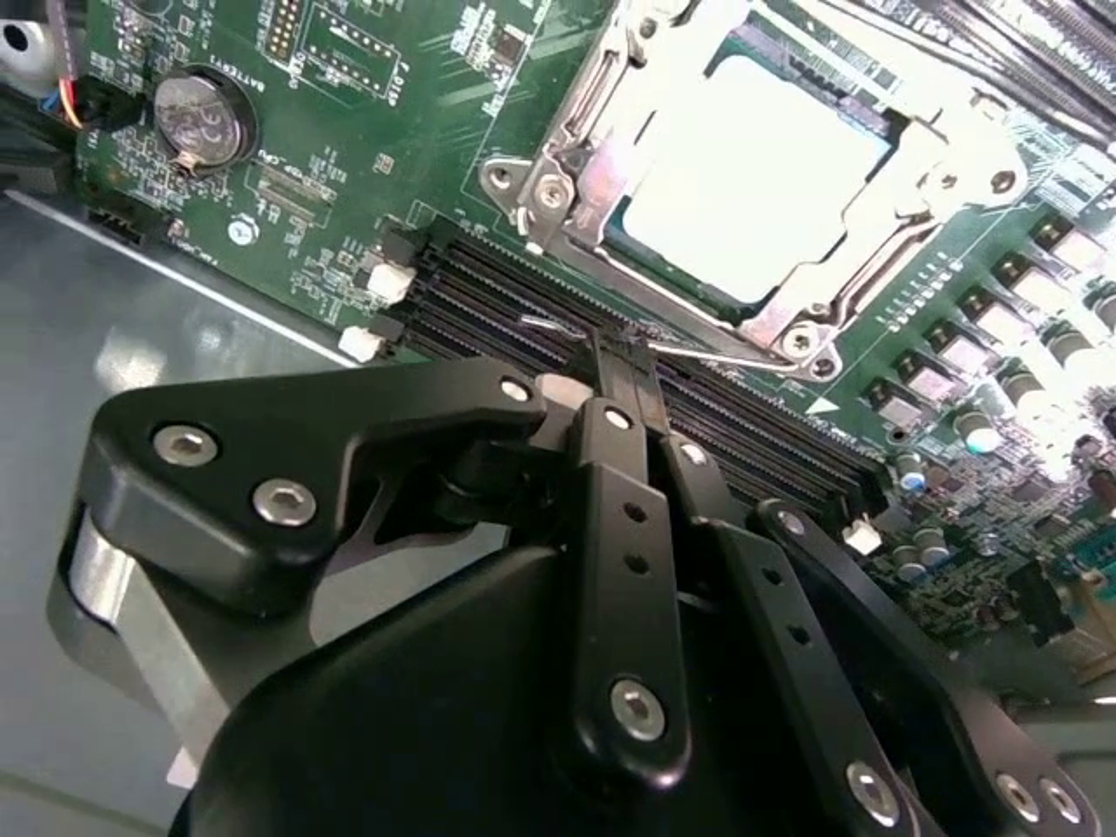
Which lies at the greater depth: the thin silvery locking lever at pixel x=740, y=361 or the cpu cover at pixel x=586, y=131?
The thin silvery locking lever
I want to know how far the coin battery at pixel x=206, y=112 is from the camera.
155 mm
Would you mind estimating how wide the coin battery at pixel x=206, y=112 is?
24 mm
how far is the coin battery at pixel x=206, y=112 from the thin silvery locking lever at pixel x=740, y=361 in real life
140 mm
